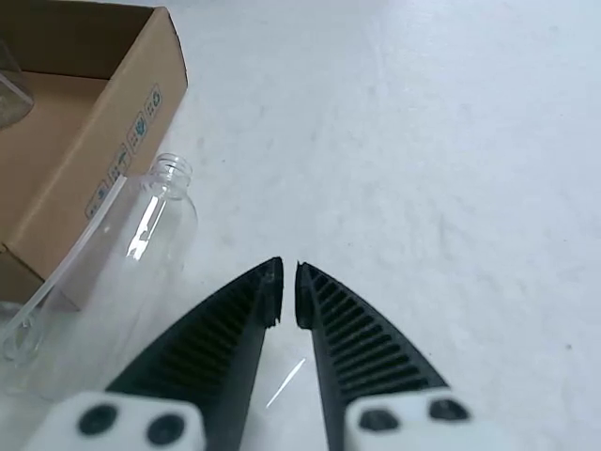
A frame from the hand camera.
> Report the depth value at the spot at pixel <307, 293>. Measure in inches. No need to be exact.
5
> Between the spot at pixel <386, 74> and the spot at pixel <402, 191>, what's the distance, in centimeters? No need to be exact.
9
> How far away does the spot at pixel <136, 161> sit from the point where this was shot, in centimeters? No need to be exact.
20
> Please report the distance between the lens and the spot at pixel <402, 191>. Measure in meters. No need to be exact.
0.21
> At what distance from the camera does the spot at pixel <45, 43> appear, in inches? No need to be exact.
9
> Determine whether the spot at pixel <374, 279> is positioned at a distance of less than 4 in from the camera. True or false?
false
